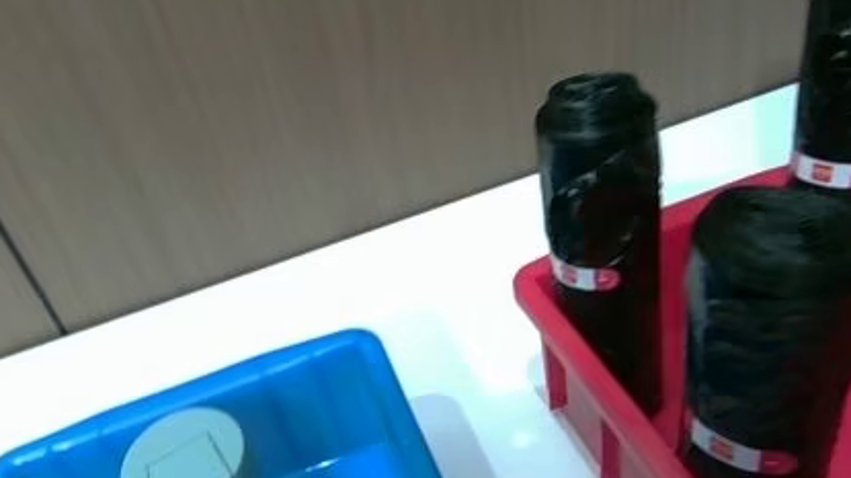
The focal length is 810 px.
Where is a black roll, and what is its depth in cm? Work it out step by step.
Pixel: (599, 156)
Edge pixels: (549, 249), (658, 240)
Size in the image = √((658 - 549)² + (249 - 240)²) = 109 px
Real size ≈ 3.9 cm
Depth = focal length × real size / size in the image = 810 × 3.9 / 109 = 29.0 cm
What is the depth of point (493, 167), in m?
0.53
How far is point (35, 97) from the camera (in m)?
0.44
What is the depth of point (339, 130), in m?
0.49
